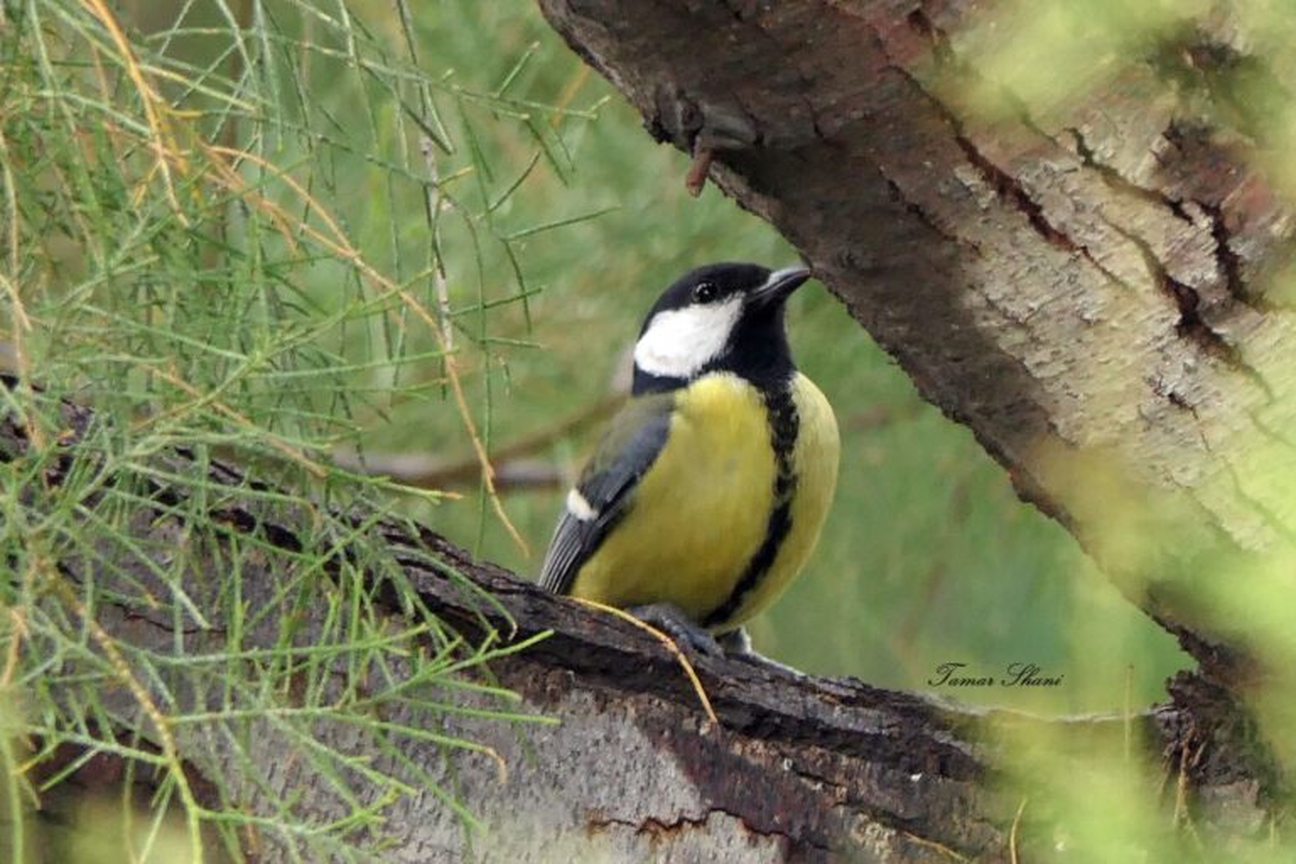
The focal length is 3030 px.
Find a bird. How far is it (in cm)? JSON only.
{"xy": [702, 468], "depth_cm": 59.6}
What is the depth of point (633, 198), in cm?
63.7
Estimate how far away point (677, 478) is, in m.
0.597
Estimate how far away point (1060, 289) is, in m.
0.442
